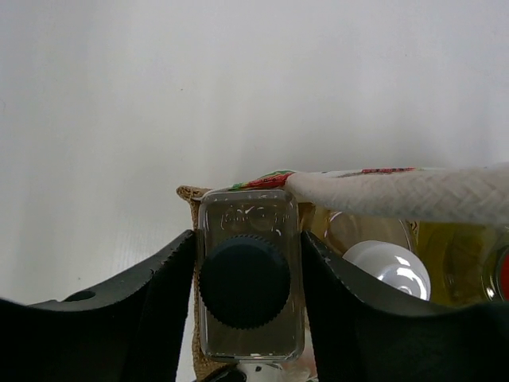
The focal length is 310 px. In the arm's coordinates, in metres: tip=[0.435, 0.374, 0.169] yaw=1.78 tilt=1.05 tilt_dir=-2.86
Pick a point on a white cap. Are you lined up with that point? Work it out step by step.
White cap: pixel (387, 262)
Going straight down, the gripper lands at: (246, 235)
Error right in the picture ≈ 0.053 m
Error up in the picture ≈ -0.010 m
Picture right, in the arm's axes = (cos(yaw), sin(yaw)) = (cos(1.78), sin(1.78)) = (-0.208, 0.978)
Picture up, in the arm's axes = (-sin(yaw), cos(yaw)) = (-0.978, -0.208)
Move = error right × picture right + error up × picture up = 0.053 × (-0.208, 0.978) + (-0.010) × (-0.978, -0.208) = (-0.001, 0.054) m
Goal = tip + move = (0.435, 0.374) + (-0.001, 0.054) = (0.434, 0.428) m
Length of the move = √((-0.001)² + 0.054²) = 0.054 m
Lined up (within 0.02 m)? 0.054 ≥ 0.02, so no
